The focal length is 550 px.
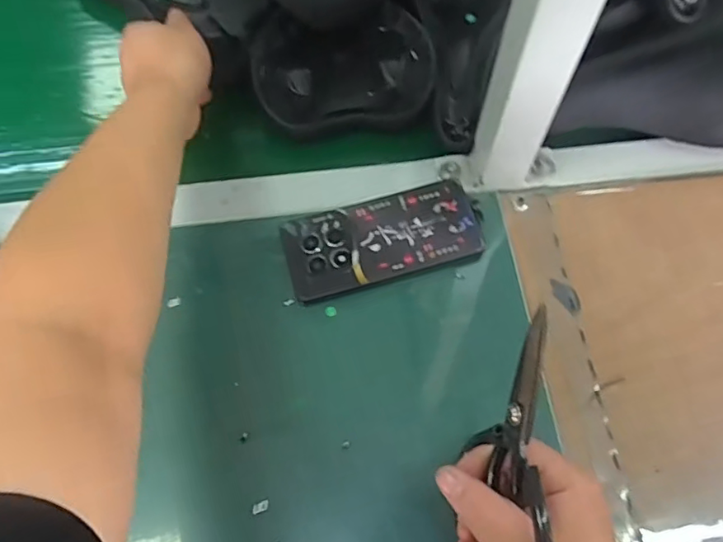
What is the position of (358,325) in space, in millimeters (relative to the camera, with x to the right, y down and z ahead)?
(-2, 44, 446)

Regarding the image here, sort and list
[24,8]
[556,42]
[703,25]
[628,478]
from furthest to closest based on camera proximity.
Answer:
[24,8] > [703,25] > [628,478] > [556,42]

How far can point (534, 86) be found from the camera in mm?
374

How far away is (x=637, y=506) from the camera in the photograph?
38.5 centimetres

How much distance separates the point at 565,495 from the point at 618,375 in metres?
0.144

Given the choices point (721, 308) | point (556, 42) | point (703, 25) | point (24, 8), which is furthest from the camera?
point (24, 8)

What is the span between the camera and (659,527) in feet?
1.236

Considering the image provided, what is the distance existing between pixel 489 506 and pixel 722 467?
0.215 m

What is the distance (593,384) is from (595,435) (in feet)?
0.127

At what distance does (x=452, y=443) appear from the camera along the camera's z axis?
0.407 metres

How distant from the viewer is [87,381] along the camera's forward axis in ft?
0.825

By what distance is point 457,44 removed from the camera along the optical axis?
0.532 metres

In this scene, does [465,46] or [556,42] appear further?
[465,46]

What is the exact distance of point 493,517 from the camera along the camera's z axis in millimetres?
302

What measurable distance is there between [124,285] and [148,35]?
0.260 metres

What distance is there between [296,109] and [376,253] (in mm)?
155

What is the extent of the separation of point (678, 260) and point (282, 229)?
33.9cm

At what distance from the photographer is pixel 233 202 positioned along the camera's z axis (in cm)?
50.3

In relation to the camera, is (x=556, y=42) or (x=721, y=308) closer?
(x=556, y=42)

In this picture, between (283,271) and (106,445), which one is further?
(283,271)

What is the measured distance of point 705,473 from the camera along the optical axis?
392mm

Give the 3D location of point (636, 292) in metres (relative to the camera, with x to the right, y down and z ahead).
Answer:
(0.228, 0.018, 0.448)

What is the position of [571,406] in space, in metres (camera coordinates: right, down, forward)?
(0.161, 0.103, 0.414)
